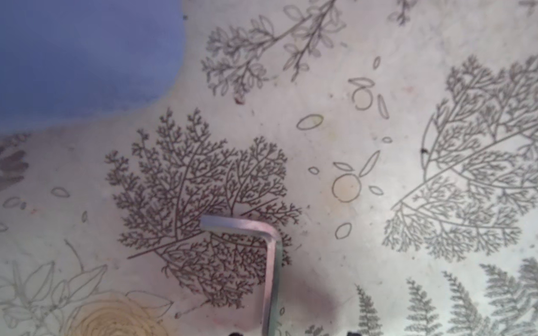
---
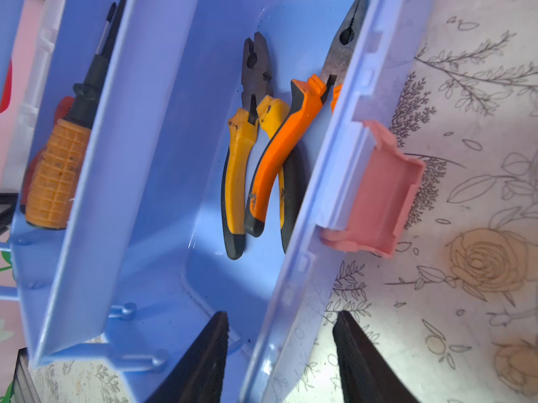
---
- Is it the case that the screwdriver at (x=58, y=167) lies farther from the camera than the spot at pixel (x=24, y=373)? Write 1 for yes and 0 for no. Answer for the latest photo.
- 0
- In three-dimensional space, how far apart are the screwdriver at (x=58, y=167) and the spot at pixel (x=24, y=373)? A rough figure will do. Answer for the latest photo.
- 617mm
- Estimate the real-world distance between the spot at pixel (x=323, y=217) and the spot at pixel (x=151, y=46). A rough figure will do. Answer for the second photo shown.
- 101mm
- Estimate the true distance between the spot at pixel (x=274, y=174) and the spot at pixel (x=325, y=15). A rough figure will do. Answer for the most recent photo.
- 109mm
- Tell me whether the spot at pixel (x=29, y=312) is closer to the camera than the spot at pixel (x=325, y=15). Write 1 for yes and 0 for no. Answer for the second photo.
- 1
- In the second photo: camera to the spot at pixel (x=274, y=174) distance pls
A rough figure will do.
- 144mm
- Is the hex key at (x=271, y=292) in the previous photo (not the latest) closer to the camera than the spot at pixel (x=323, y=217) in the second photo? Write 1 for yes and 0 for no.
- 0
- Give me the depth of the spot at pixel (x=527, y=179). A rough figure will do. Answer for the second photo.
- 91mm
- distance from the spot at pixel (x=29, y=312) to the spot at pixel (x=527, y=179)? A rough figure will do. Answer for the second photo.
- 247mm
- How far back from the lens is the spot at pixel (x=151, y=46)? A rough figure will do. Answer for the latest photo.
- 101mm
